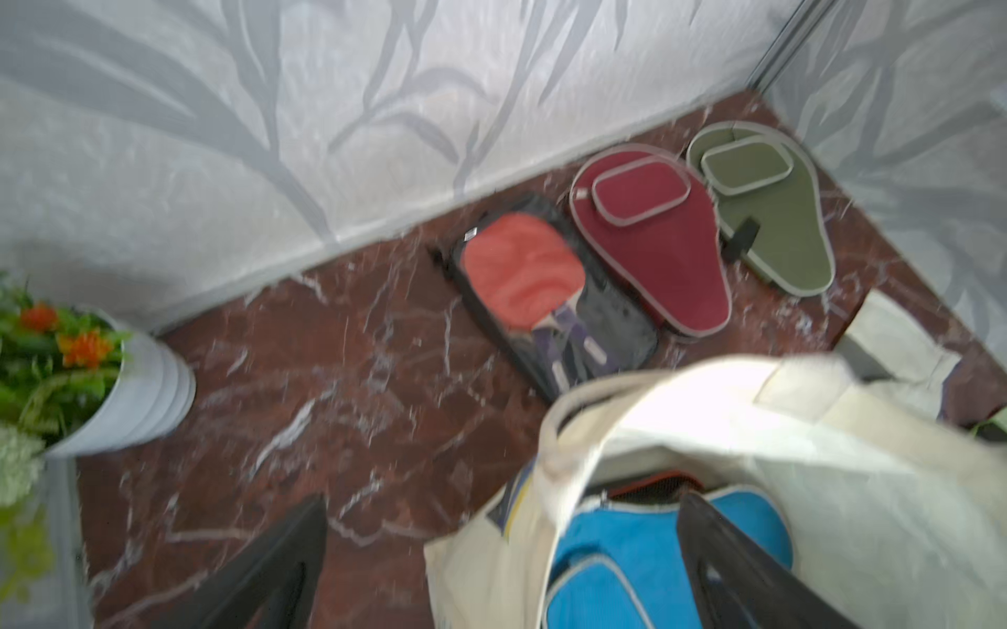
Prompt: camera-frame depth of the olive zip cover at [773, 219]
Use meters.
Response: 0.525 meters

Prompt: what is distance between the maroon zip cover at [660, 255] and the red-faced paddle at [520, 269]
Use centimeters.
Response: 19.0 centimeters

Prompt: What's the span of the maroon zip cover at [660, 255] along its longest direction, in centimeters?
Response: 27.6 centimeters

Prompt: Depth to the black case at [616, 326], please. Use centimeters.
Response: 44.9 centimeters

